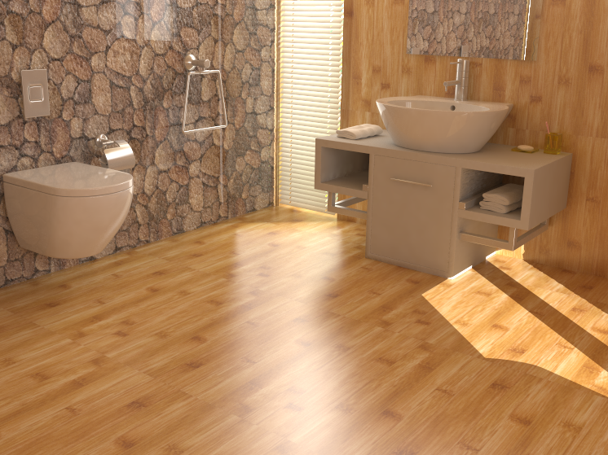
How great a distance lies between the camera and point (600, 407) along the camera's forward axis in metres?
2.30

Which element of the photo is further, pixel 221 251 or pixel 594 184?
pixel 221 251

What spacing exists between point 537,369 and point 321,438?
883 mm

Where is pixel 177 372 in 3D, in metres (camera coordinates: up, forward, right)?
(-0.49, 2.46, -0.43)

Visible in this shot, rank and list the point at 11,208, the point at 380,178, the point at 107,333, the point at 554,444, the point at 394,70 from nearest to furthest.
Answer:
the point at 554,444 → the point at 107,333 → the point at 11,208 → the point at 380,178 → the point at 394,70

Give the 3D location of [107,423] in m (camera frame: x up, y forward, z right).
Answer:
(-0.58, 2.15, -0.58)

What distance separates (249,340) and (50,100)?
140 cm

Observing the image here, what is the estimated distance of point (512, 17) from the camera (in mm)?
3421

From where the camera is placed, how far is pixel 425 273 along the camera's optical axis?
344 cm

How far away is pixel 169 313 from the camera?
2.93m

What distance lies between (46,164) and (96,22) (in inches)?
26.9

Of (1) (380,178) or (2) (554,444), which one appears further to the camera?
(1) (380,178)

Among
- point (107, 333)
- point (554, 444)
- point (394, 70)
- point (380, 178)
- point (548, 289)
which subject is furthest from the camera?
point (394, 70)

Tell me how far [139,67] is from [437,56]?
59.1 inches

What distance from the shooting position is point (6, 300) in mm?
3028

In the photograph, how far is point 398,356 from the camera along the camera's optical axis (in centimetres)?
261

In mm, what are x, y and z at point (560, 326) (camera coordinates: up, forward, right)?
(-395, 2886, 1018)

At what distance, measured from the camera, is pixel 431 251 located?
11.2 ft

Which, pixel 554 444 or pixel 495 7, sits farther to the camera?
pixel 495 7

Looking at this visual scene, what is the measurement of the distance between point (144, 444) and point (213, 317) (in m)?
0.90

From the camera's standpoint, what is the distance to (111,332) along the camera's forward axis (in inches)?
108

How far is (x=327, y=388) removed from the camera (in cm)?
238

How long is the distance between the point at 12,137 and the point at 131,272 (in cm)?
81
